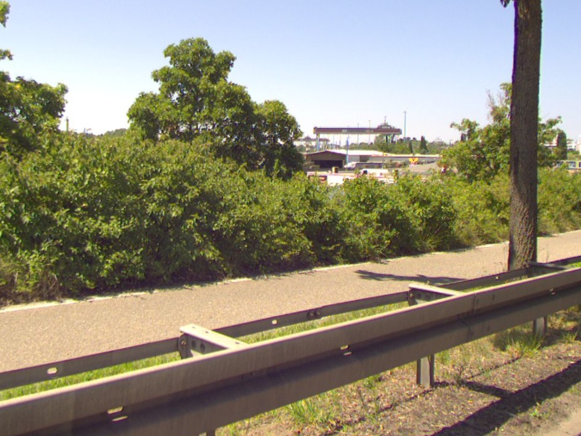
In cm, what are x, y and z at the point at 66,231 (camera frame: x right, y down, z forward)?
(-229, 14, 634)

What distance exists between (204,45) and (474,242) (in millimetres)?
8019

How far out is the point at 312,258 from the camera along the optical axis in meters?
9.42

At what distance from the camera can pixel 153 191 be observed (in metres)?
7.60

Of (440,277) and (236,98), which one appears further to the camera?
(236,98)

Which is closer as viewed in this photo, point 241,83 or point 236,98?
point 236,98

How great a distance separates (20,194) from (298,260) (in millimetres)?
4110

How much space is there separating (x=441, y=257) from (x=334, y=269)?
278 cm

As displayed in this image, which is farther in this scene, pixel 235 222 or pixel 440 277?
pixel 440 277

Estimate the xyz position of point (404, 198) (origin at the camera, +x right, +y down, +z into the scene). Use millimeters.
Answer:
(2087, -352, 12512)

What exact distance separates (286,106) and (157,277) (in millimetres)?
11549

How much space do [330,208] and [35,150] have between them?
4483 millimetres

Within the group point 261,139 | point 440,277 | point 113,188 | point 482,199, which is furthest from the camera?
point 261,139

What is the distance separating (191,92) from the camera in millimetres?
16395

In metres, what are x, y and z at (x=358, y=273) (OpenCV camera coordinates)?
(0.87, 0.71, 8.89)

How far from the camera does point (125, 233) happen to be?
7.23 m

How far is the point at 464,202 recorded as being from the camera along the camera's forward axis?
14024 millimetres

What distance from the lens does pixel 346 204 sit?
10.4 m

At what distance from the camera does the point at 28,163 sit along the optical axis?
6690 millimetres

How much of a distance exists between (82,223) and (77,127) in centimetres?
140

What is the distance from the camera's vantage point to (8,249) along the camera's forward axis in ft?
20.4

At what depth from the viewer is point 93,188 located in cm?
809

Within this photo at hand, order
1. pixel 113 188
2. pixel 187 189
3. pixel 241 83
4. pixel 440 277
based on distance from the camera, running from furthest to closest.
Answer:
1. pixel 241 83
2. pixel 440 277
3. pixel 187 189
4. pixel 113 188
